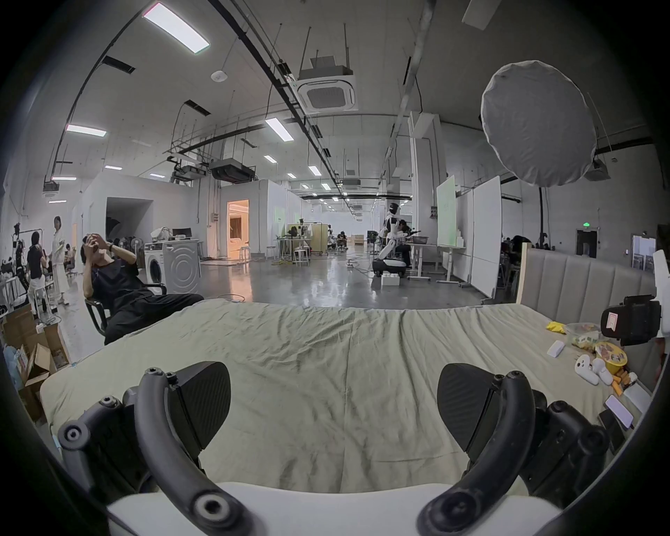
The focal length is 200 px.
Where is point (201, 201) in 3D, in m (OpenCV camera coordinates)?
(-4.829, -2.457, 5.898)

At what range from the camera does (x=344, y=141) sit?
602.3 centimetres

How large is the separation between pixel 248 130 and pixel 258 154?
8.726 ft

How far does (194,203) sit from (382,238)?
663.5cm

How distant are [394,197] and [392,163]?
1329 millimetres

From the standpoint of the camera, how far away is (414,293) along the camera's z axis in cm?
293.2

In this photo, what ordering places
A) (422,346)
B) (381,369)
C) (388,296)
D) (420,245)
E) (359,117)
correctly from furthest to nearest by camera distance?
(359,117) → (420,245) → (388,296) → (422,346) → (381,369)

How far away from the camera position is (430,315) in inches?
34.02

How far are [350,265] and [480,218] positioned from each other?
10.908 ft

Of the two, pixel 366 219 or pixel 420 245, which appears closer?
pixel 420 245

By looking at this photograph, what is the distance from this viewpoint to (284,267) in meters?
5.30

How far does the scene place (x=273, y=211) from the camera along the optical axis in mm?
6692

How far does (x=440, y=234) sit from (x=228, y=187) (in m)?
7.19

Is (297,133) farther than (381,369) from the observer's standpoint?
Yes

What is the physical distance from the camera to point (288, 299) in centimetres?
279.8

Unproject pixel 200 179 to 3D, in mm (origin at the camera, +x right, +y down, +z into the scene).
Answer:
(-5026, -3331, 5812)

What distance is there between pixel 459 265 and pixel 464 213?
105.0cm

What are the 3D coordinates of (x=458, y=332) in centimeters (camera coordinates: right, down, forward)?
(49.3, 25.5, 67.0)

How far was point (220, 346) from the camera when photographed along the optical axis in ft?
1.87

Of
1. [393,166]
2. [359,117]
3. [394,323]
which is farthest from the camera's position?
[393,166]

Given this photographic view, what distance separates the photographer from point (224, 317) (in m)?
0.82

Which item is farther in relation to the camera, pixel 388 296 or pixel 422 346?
pixel 388 296

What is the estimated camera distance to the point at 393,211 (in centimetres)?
382.4
